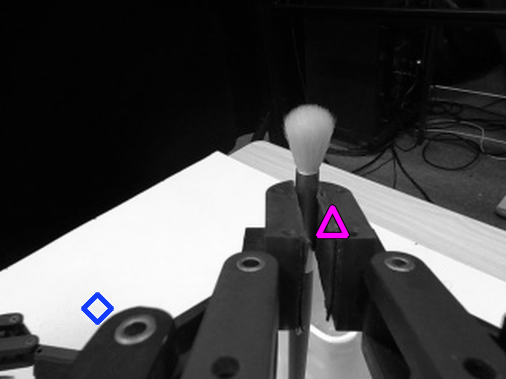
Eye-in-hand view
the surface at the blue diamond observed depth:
0.4 m.
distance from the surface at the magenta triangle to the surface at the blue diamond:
0.4 m.
